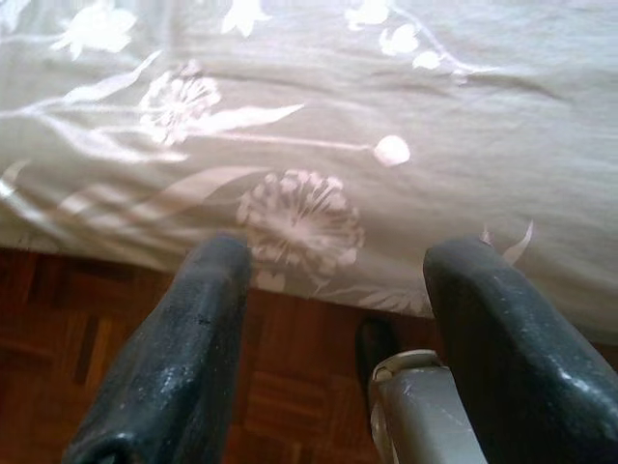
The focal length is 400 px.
**Question:** quick q: the spot at 376,67 under 100 mm from the cam?
**Answer:** Nope.

**Question:** what is distance of the spot at 293,63 to the camera
**Answer:** 253 mm.

**Question:** Please determine how far apart the spot at 487,224 and the spot at 246,273 are.
**Answer:** 184 mm.

**Question:** How far does the spot at 487,224 lie from the point of view of this shot?
**Answer:** 232 mm.

